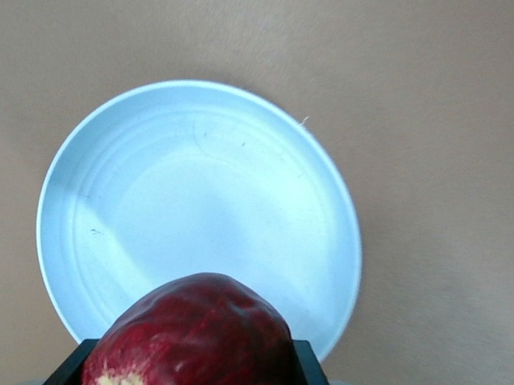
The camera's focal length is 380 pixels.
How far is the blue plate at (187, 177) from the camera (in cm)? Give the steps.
Actual size ≈ 19.1 cm
Edge pixels: (39, 203), (358, 227)
Size in pixels = sqrt((358 - 39)^2 + (227 - 203)^2) = 320 px
Distance from the camera = focal length * actual size / size in pixels = 380 * 19.1 / 320 = 22.7 cm
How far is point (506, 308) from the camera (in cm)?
21.3
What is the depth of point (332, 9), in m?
0.201
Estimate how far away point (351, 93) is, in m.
0.208
